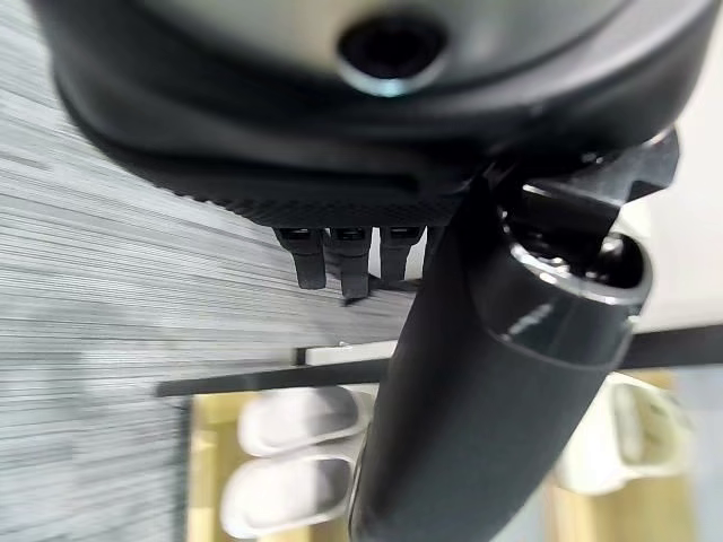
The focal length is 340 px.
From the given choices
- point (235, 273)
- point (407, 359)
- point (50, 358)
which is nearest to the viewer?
point (407, 359)

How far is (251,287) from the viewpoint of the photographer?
2.542 ft

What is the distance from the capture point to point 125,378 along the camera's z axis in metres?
0.592

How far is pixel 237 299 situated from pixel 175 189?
0.736m

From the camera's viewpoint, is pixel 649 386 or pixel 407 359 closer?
pixel 407 359

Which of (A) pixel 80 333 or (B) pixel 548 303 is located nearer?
(B) pixel 548 303

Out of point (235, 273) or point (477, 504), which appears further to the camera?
point (235, 273)

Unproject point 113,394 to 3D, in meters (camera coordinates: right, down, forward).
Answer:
(-0.448, 0.182, 0.578)

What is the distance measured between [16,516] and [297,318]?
562 mm

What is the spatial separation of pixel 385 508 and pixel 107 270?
2.297 feet

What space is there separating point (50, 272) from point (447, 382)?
719 mm

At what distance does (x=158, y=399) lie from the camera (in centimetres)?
62.5

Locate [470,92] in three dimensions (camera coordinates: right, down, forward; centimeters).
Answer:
(1.2, -2.6, 4.5)

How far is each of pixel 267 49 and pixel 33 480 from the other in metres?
0.740

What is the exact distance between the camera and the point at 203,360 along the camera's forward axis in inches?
27.11

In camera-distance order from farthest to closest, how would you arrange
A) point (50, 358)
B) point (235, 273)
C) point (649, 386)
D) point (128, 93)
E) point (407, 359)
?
1. point (235, 273)
2. point (50, 358)
3. point (649, 386)
4. point (407, 359)
5. point (128, 93)

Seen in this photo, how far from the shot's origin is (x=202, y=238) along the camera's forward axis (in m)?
0.705

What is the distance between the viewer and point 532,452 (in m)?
0.061

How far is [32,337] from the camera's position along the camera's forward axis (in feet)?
1.686

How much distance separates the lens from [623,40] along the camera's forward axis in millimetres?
41

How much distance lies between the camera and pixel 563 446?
64 mm

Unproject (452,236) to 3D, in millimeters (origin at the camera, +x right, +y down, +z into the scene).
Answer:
(13, -9, 61)

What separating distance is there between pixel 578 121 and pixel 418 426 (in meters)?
0.058
